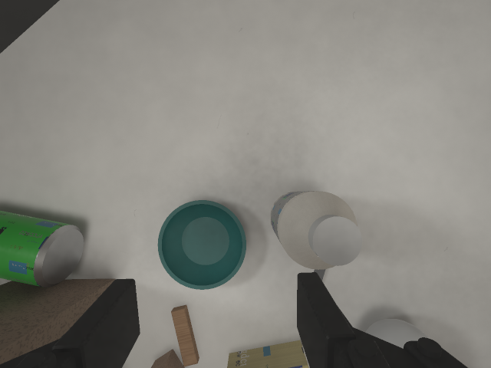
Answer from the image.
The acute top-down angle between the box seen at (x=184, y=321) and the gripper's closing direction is 77 deg.
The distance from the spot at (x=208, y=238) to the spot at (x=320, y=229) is 0.175 meters.
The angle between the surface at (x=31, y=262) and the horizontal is 1 deg.
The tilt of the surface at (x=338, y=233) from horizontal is 0 deg.
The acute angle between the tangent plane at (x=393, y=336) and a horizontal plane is 66 deg.
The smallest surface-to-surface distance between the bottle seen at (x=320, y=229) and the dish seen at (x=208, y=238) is 0.031 meters.
